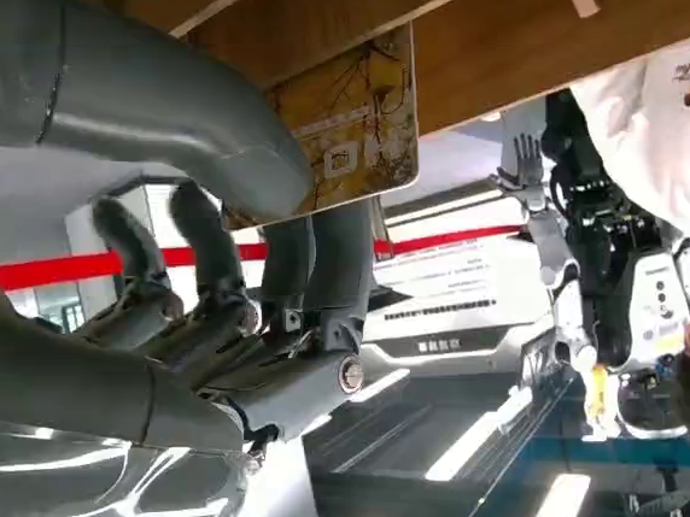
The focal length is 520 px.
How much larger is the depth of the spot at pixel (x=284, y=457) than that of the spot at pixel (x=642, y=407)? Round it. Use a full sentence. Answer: Taking the spot at pixel (x=642, y=407) as the reference, the spot at pixel (x=284, y=457) is farther away by 1.8 m.
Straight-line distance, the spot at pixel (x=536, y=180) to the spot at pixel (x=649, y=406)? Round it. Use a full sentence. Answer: The segment joining the spot at pixel (x=536, y=180) and the spot at pixel (x=649, y=406) has a length of 0.9 m.
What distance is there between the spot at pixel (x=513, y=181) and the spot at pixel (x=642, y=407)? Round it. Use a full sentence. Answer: distance from the spot at pixel (x=513, y=181) to the spot at pixel (x=642, y=407) is roughly 0.9 m
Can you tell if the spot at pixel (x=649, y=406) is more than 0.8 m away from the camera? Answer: Yes.
